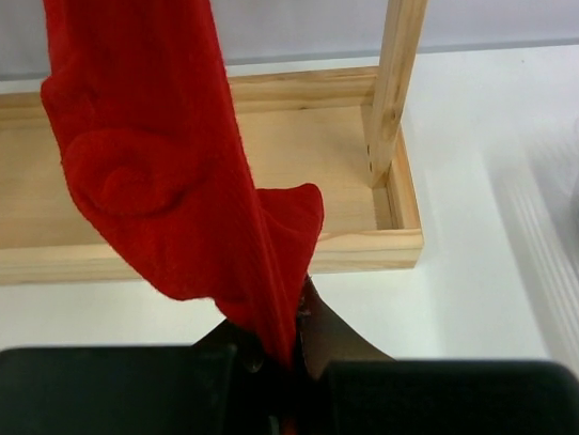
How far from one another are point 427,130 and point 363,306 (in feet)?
0.776

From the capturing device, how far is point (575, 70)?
0.539 meters

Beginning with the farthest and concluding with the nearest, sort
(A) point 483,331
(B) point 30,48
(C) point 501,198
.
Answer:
1. (B) point 30,48
2. (C) point 501,198
3. (A) point 483,331

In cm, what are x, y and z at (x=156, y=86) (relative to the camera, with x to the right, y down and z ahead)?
(-2.4, -2.4, 7.6)

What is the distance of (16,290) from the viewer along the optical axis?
1.392 ft

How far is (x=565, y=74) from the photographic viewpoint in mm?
536

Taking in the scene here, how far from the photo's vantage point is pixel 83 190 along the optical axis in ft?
0.267

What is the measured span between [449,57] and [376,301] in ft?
1.214

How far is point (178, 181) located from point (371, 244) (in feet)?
1.007

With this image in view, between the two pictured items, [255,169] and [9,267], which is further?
[255,169]

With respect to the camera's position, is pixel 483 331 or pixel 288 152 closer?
pixel 483 331

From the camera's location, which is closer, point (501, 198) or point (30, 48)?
point (501, 198)

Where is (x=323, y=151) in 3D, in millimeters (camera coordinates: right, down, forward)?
(39, -77, 488)

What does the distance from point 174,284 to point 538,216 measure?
442mm

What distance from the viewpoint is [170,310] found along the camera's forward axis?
40.1cm

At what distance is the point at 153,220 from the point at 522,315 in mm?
388

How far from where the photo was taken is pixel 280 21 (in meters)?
0.569

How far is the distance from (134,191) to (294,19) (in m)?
0.553

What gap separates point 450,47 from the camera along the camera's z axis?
23.38 inches

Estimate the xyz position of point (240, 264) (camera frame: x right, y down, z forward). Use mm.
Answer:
(-10, 10, 89)

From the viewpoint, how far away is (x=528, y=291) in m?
0.389

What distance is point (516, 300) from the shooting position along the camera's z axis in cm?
38.5

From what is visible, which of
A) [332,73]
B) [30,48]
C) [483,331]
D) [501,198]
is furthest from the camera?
[30,48]
